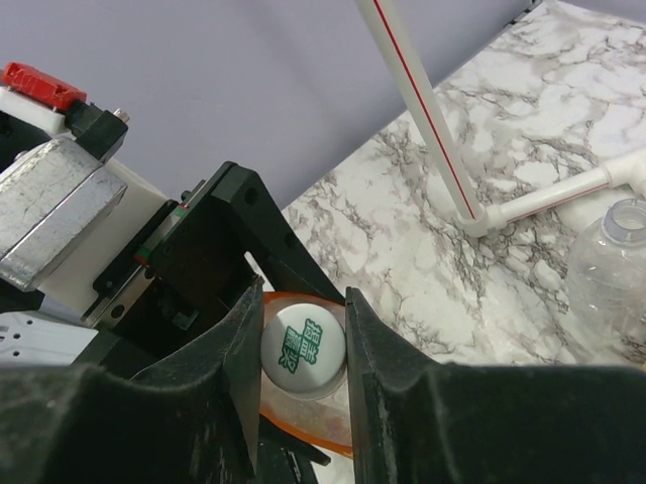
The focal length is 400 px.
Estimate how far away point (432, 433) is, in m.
0.03
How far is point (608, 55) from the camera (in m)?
0.55
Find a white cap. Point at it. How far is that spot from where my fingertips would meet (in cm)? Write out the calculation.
Where the fingertips would meet: at (310, 296), depth ≈ 14.9 cm
White cap: at (304, 338), depth ≈ 12.1 cm
Forward = object depth - fingertip depth = 12.1 - 14.9 = -2.8 cm
Right of the fingertips ≈ -0.1 cm
Down from the fingertips ≈ 0.9 cm
Straight-line distance = √(forward² + right² + down²) = √((-2.8)² + (-0.1)² + 0.9²) = 2.9 cm
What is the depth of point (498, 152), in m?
0.57
